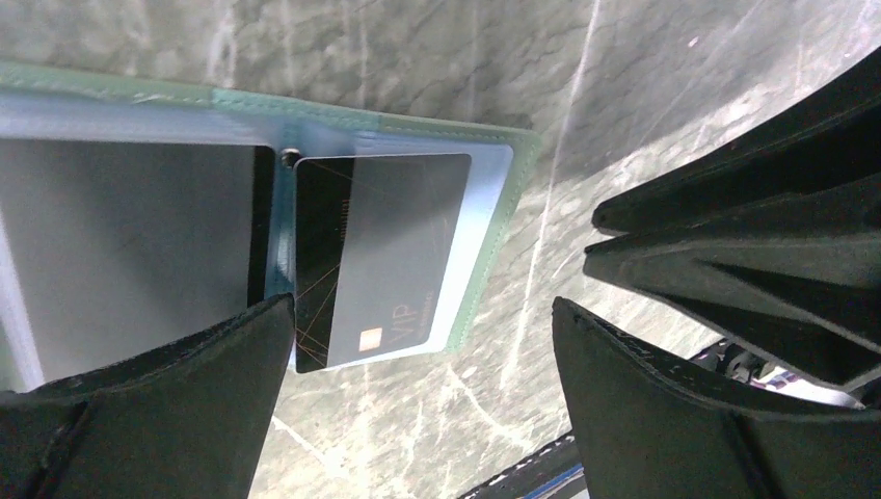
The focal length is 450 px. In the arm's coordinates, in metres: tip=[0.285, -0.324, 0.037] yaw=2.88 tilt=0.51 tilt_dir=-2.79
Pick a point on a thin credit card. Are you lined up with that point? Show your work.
Thin credit card: at (377, 202)
Where the gripper would land: (402, 274)
Offset right in the image ~ -0.008 m
Offset up in the image ~ 0.032 m
Image right, in the arm's axes = (cos(yaw), sin(yaw)) = (cos(2.88), sin(2.88)) = (-0.966, 0.259)
Image up, in the arm's axes = (-sin(yaw), cos(yaw)) = (-0.259, -0.966)
Move = offset right * image right + offset up * image up = -0.008 * (-0.966, 0.259) + 0.032 * (-0.259, -0.966) = (-0.001, -0.033) m
New position = tip + move = (0.285, -0.324) + (-0.001, -0.033) = (0.284, -0.357) m
Distance to move = sqrt((-0.001)**2 + (-0.033)**2) = 0.033 m
Lined up (within 0.02 m)? 0.033 >= 0.02, so no
